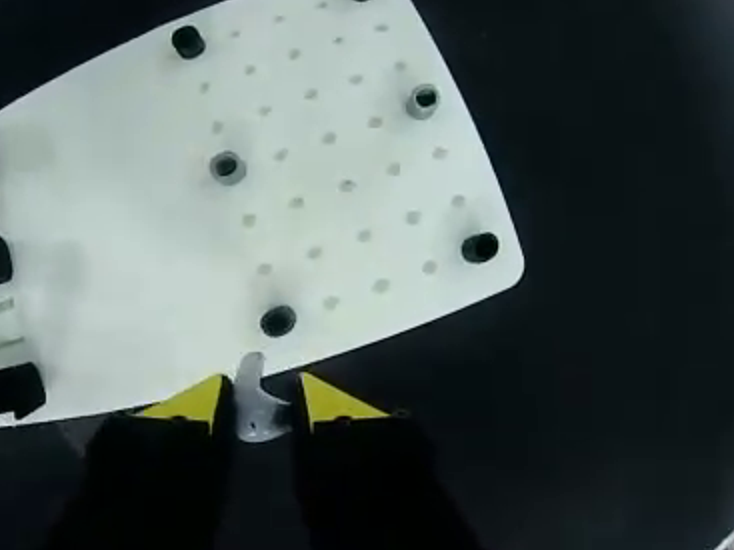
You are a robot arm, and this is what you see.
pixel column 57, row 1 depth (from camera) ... 14 centimeters
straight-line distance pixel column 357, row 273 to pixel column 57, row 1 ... 21 centimeters
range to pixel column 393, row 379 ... 17 centimeters
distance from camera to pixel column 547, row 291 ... 17 centimeters
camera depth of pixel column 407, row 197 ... 16 centimeters
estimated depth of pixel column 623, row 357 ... 18 centimeters
